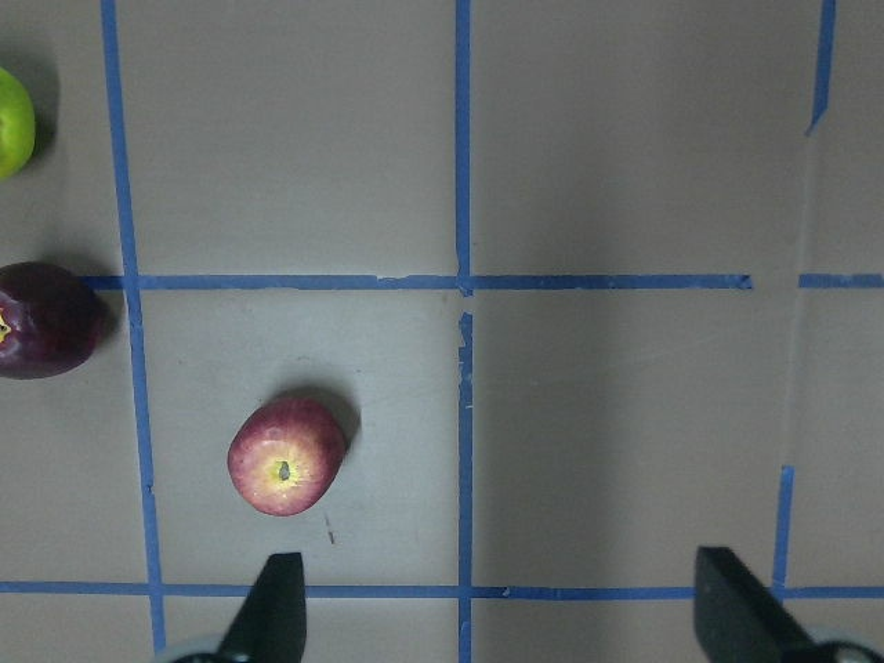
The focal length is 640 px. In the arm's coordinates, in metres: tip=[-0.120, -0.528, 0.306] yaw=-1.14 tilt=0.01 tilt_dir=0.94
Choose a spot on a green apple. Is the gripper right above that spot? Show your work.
Green apple: pixel (17, 109)
Spot straight below the gripper: (469, 369)
Error right in the image ~ -0.286 m
Error up in the image ~ 0.181 m
Image right, in the arm's axes = (cos(yaw), sin(yaw)) = (cos(-1.14), sin(-1.14)) = (0.418, -0.909)
Image up, in the arm's axes = (-sin(yaw), cos(yaw)) = (0.909, 0.418)
Move = error right * image right + error up * image up = -0.286 * (0.418, -0.909) + 0.181 * (0.909, 0.418) = (0.045, 0.336) m
Goal = tip + move = (-0.120, -0.528) + (0.045, 0.336) = (-0.075, -0.192) m
Distance to move = sqrt(0.045**2 + 0.336**2) = 0.339 m
Lined up (within 0.02 m)? 0.339 >= 0.02, so no
